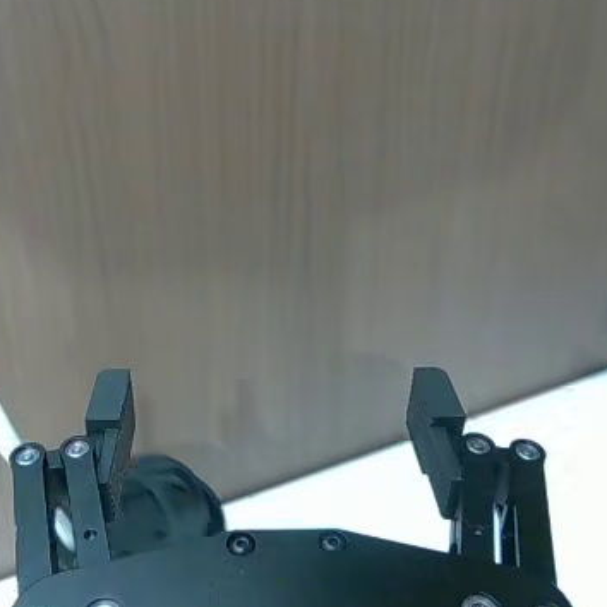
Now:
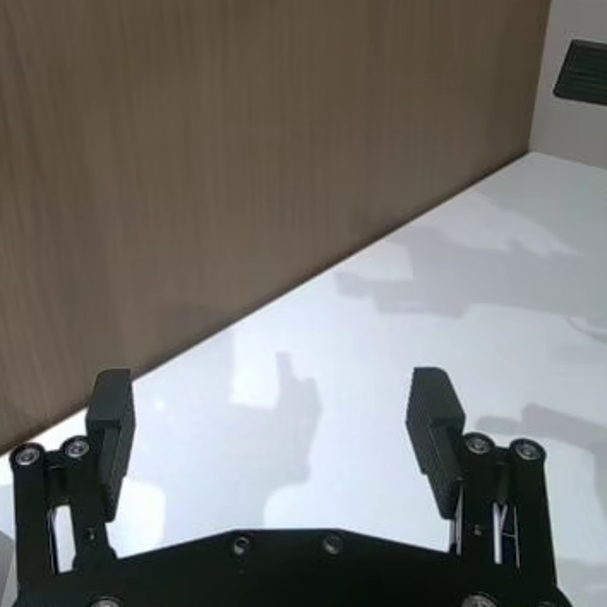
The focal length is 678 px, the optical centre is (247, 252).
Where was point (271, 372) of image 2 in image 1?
hidden
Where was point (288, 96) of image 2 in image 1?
[571, 251]
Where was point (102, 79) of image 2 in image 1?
[402, 229]
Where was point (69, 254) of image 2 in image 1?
[347, 372]
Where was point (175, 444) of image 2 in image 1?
hidden
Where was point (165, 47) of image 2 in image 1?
[462, 203]
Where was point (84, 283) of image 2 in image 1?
[355, 399]
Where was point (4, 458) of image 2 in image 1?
hidden
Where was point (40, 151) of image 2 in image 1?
[341, 285]
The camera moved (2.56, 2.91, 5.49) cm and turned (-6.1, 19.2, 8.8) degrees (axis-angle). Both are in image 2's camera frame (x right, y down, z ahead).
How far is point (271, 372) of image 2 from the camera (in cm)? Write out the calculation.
Match in image 1: hidden, so can't triangulate
Depth ≈ 44.2 cm
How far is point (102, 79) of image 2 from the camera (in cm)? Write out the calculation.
Match in image 1: (402, 229)
Lens distortion: small
Corrected for the turn = (402, 229) rotated by (6.1, -19.2, -8.8) degrees = (162, 151)
Parallax in y = 151 - 79 = 72 px
Pixels from centre = 151 - 252 = -101 px
Depth = (focal length * move down - pixels from centre * move ahead) / parallax = (678 * 2.91 - (-101) * 5.49) / 72 = (1972.98 - (-554.49)) / 72 = 2527.47 / 72 = 35.1 cm
